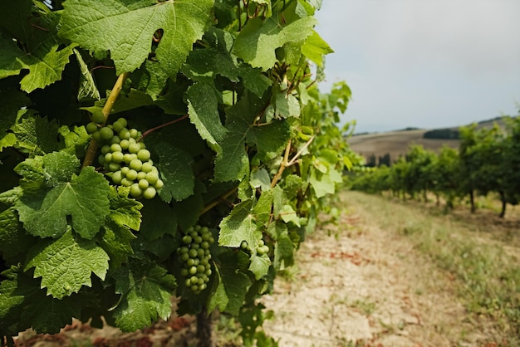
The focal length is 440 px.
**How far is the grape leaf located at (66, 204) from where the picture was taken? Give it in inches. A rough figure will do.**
22 in

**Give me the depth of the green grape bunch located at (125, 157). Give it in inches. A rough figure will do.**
23 in

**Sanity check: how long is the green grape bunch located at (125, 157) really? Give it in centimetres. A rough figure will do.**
14 cm

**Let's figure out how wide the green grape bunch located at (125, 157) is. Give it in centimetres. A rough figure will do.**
7 cm

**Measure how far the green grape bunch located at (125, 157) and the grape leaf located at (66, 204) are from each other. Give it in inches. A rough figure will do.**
4 in

